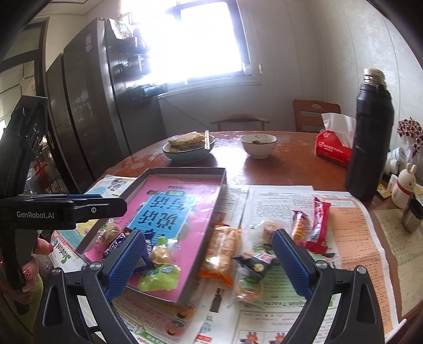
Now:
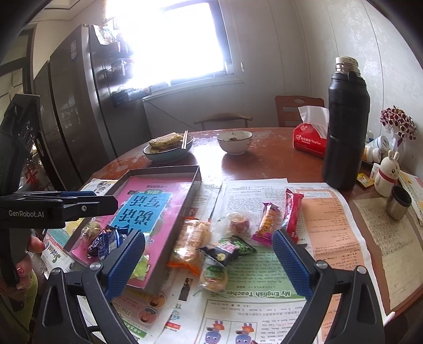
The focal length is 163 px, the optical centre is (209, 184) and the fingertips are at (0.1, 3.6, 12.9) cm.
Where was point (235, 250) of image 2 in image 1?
[272, 260]
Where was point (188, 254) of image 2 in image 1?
[223, 264]
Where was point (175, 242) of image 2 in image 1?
[207, 250]
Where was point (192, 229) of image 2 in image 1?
[223, 236]
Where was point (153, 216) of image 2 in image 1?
[178, 220]
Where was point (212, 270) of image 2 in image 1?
[249, 281]
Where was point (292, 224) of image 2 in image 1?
[323, 234]
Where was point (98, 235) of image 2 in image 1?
[115, 238]
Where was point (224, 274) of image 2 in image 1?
[260, 285]
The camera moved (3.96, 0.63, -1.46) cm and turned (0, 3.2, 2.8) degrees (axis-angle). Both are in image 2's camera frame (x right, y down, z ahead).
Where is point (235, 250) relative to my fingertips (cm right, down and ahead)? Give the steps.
Match in image 1: (272, 260)
Lens distortion: too large to triangulate
Estimated depth ≈ 19.5 cm
Right of the camera ≈ 3.3 cm
Down from the camera ≈ 8.4 cm
Offset = (right, down, depth) − fingertips = (3.3, 8.4, 19.5) − (0.1, 3.6, 12.9) = (3.2, 4.8, 6.6) cm
Between the fingers? no
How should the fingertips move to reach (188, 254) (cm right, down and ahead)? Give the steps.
Match in image 1: (223, 264)
Lens distortion: too large to triangulate
Estimated depth ≈ 20.8 cm
Right of the camera ≈ -2.9 cm
Down from the camera ≈ 9.5 cm
Offset = (right, down, depth) − fingertips = (-2.9, 9.5, 20.8) − (0.1, 3.6, 12.9) = (-3.0, 5.9, 7.9) cm
Between the fingers? no
